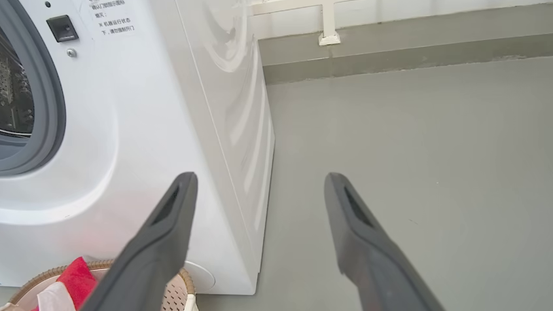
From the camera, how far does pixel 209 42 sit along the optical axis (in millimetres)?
353

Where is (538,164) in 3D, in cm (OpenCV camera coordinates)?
(49.9, 1.5, 64.2)

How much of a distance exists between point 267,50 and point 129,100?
0.814 metres

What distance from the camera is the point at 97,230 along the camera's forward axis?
41.8 centimetres

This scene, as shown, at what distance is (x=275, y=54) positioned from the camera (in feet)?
3.321

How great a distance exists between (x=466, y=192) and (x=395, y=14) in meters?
0.698

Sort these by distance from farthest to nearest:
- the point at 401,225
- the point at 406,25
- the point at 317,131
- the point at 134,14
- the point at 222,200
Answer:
1. the point at 406,25
2. the point at 317,131
3. the point at 401,225
4. the point at 222,200
5. the point at 134,14

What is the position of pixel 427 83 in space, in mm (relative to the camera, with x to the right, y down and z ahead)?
(419, -203, 914)

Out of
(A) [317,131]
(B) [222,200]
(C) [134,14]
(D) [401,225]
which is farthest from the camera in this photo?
(A) [317,131]

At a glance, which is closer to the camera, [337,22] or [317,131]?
[317,131]

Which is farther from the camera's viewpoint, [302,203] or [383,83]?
[383,83]

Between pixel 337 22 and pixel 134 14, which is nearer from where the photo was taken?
pixel 134 14

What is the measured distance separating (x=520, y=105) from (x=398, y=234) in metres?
0.485

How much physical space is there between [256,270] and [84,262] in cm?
25.8

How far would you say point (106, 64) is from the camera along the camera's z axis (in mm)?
260

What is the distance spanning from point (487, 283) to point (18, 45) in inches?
25.79

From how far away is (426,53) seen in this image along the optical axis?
96.2 cm

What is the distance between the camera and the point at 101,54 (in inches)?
9.94

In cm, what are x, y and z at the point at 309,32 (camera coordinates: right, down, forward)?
(11.3, -41.7, 106.4)

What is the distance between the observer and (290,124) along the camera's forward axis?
2.842 feet

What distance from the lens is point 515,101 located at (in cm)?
79.3

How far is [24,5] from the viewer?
0.243m

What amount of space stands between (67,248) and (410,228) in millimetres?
554
